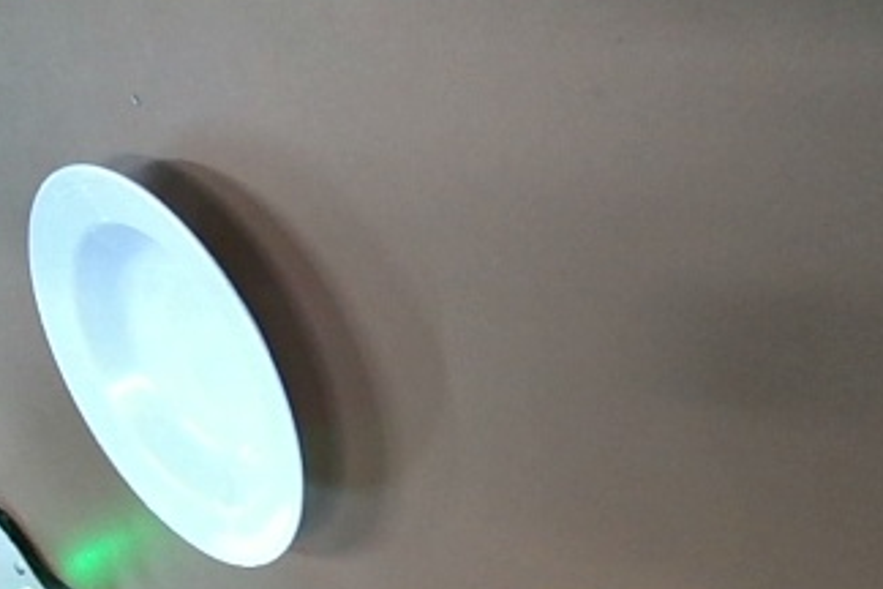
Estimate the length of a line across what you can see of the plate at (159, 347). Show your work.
True size ≈ 21.4 cm
Edges: (68, 168), (265, 563)
Size in the image = √((265 − 68)² + (563 − 168)²) = 441 px
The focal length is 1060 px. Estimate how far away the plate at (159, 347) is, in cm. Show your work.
Depth = focal length × true size / size in the image = 1060 × 21.4 / 441 = 51.4 cm
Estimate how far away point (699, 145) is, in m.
0.304
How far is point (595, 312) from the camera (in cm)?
35.9
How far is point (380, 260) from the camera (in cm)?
42.5
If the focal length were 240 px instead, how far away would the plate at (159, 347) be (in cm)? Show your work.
Depth = focal length × true size / size in the image = 240 × 21.4 / 441 = 11.6 cm
